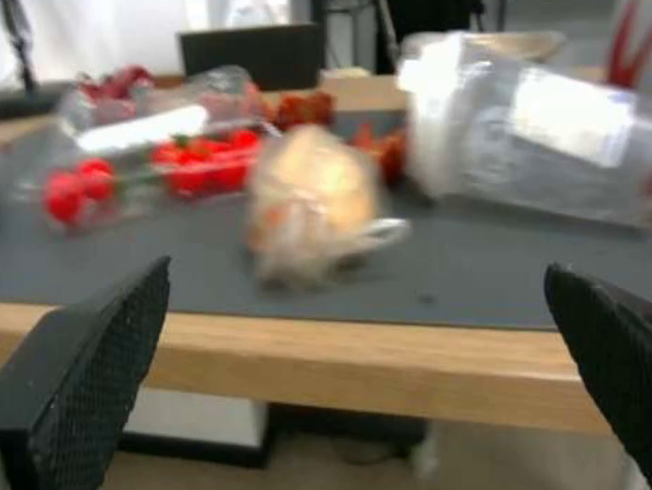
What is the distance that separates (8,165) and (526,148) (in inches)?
21.00

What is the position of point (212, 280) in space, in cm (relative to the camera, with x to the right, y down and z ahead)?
(-6.9, 1.6, 27.1)

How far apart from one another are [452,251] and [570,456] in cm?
112.5

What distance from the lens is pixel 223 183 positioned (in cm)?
37.0

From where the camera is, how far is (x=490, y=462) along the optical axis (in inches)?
45.87

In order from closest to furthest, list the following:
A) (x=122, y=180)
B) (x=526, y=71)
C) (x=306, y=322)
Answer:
(x=306, y=322), (x=526, y=71), (x=122, y=180)

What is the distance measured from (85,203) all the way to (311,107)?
0.783 ft

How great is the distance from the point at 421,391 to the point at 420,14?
8.781 feet

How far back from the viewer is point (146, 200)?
0.36m

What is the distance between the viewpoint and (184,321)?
24.0 cm

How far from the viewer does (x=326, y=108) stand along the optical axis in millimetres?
532

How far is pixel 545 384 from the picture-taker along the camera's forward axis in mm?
188

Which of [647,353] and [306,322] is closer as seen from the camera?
[647,353]

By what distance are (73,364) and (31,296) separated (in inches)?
9.09

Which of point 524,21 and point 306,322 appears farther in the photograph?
point 524,21

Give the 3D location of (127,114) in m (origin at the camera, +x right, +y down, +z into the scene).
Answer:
(-0.214, -0.105, 0.478)

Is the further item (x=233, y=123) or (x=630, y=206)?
(x=233, y=123)

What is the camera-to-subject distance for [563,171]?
273mm

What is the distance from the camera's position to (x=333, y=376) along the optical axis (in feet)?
0.68

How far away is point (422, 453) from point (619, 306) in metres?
1.14

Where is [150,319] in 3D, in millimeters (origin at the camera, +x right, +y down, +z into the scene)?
(-43, 13, 108)

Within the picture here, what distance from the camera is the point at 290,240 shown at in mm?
238

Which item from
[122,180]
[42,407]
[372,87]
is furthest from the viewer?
[372,87]
